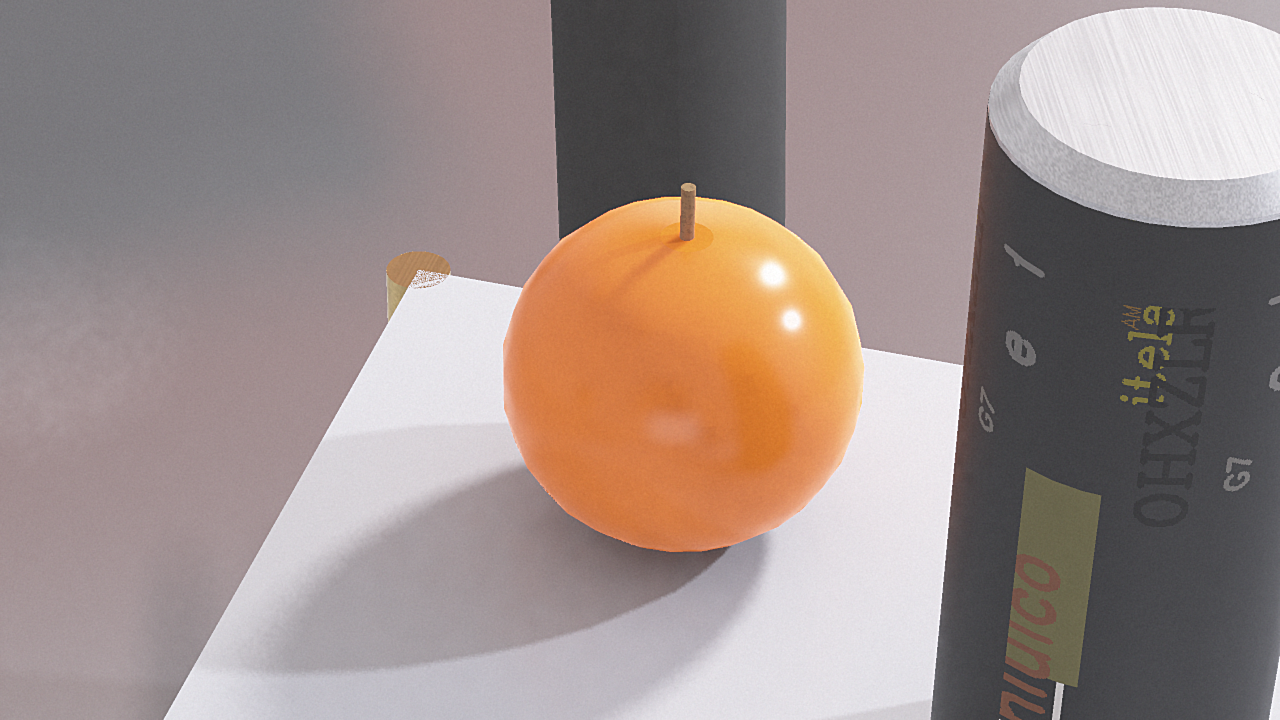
[request] Which lies at a shorter distance from the camera: the spot at pixel x=1099, y=176 or the spot at pixel x=637, y=556? Answer in a sentence.
[reply] I'd say the spot at pixel x=1099, y=176.
[request] How far off is the spot at pixel x=637, y=556 from the spot at pixel x=1099, y=176 (m)? A rough figure will do. Answer in a sentence.
[reply] The distance is about 0.16 m.
[request] how far past the spot at pixel x=1183, y=437 is the spot at pixel x=706, y=416, depth-wise
Answer in m. A rough figure will do. Answer in a sentence.
[reply] The spot at pixel x=706, y=416 is 0.09 m farther back.
[request] What is the depth value of the spot at pixel x=649, y=94 (m)? A rough figure will do. Tell me briefly.
[reply] Roughly 1.05 m.
[request] Distance of the spot at pixel x=858, y=314 from the lens (m)? A rough figure will do. Answer in a sentence.
[reply] I'd estimate 1.48 m.
[request] If I drew a straight line from the spot at pixel x=598, y=548 to the spot at pixel x=1183, y=437, how long would it be (m)? A rough figure will do. Answer in a sentence.
[reply] I'd say 0.15 m.
[request] At what distance from the camera does the spot at pixel x=598, y=548 appear (m)? A rough figure will do. Tell me briefly.
[reply] 0.61 m from the camera.
[request] Give an estimate of the distance between the spot at pixel x=858, y=314 and the spot at pixel x=706, y=416. Answer in m. A rough figure will do. Tell me briefly.
[reply] Around 0.91 m.
